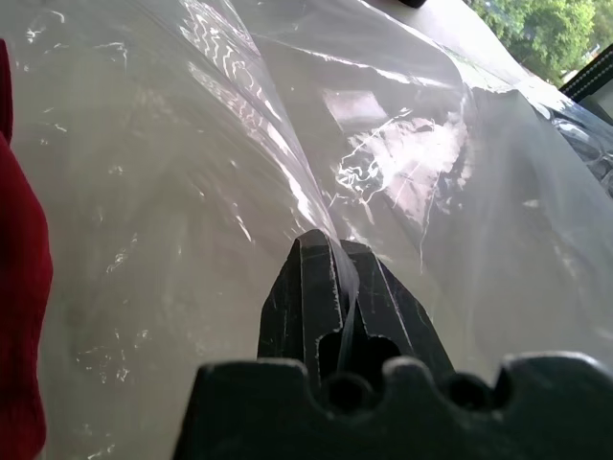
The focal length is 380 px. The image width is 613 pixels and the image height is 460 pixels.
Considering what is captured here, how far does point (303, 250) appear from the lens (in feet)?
0.274

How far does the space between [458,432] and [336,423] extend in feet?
0.061

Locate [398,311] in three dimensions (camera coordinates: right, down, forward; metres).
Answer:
(0.018, 0.016, 0.071)

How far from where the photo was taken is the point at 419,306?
7.4cm

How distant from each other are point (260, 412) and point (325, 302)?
2.3 cm

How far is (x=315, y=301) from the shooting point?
0.234 feet

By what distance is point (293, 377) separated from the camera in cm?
6.2

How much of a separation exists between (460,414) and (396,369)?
12 millimetres

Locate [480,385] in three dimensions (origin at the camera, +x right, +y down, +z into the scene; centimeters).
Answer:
(3.1, 2.7, 6.5)

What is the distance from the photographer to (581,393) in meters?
0.057

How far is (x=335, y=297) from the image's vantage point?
2.86 inches

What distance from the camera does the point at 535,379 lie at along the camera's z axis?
60 mm

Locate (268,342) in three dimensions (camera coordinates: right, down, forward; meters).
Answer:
(-0.006, 0.020, 0.066)

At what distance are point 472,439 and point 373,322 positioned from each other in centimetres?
2.3

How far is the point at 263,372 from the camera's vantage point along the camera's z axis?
0.204ft

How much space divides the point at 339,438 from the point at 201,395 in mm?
22

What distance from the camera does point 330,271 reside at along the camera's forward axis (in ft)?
0.258
